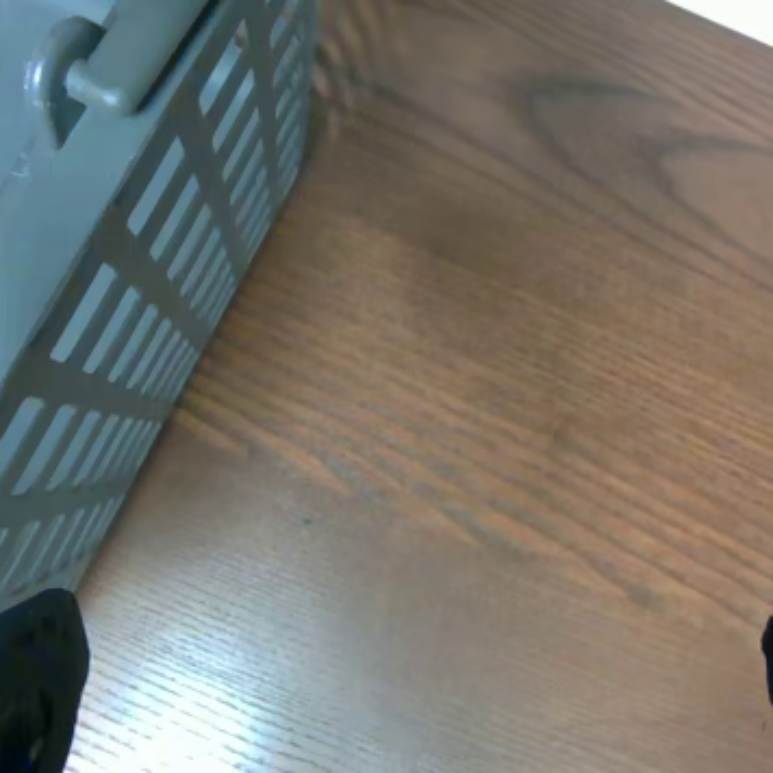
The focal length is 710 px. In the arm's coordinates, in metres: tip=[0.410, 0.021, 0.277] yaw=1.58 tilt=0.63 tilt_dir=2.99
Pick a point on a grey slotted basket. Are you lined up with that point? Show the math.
Grey slotted basket: pixel (3, 543)
Where the gripper would land if lowered vertically: (353, 534)
Offset right in the image: about -0.102 m
Offset up in the image: about 0.005 m
Image right, in the arm's axes = (cos(yaw), sin(yaw)) = (cos(1.58), sin(1.58)) = (-0.009, 1.000)
Image up, in the arm's axes = (-sin(yaw), cos(yaw)) = (-1.000, -0.009)
Move = offset right * image right + offset up * image up = -0.102 * (-0.009, 1.000) + 0.005 * (-1.000, -0.009) = (-0.004, -0.102) m
Target = tip + move = (0.410, 0.021) + (-0.004, -0.102) = (0.406, -0.081) m
Length of the move = sqrt((-0.004)^2 + (-0.102)^2) = 0.102 m
Lined up (within 0.02 m)? 0.102 >= 0.02, so no
